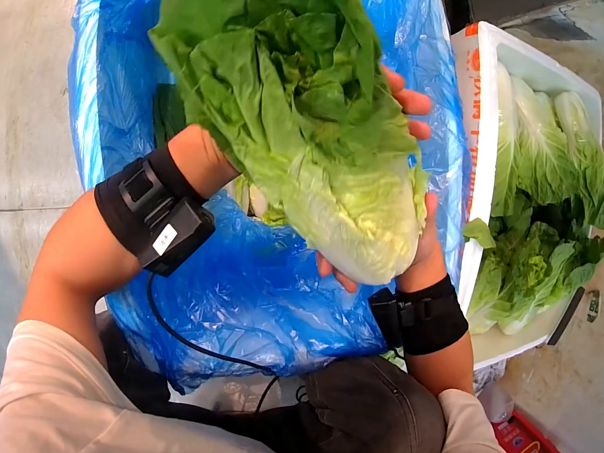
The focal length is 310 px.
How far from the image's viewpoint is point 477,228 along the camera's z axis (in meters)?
0.373

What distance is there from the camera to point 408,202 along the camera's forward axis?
224 millimetres

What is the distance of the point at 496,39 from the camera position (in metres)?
0.311

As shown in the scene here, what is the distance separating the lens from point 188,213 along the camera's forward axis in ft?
0.714

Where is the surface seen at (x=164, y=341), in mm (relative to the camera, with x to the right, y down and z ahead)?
(-160, 140, 321)

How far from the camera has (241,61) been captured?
13.2cm

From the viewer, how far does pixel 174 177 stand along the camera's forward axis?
0.229 meters

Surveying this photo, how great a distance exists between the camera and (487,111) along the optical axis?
13.47 inches

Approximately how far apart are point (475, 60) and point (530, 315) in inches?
19.25

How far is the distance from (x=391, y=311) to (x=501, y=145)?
0.299 meters

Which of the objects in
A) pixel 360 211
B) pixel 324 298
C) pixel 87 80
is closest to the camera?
pixel 360 211

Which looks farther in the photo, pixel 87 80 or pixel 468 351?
pixel 468 351

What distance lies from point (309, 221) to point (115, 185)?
16.8 centimetres

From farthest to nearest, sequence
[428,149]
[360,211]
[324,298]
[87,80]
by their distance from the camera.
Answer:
[324,298], [428,149], [87,80], [360,211]

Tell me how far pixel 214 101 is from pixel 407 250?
0.187 meters

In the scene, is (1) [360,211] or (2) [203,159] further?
(2) [203,159]

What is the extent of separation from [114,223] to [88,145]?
0.100m

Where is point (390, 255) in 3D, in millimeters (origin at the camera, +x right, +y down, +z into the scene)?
(68, 23, 229)

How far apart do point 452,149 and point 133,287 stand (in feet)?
1.320

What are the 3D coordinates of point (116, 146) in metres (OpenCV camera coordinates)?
(-0.209, -0.086, 0.291)

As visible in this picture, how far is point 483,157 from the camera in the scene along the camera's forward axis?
35.8cm

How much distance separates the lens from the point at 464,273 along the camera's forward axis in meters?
0.400
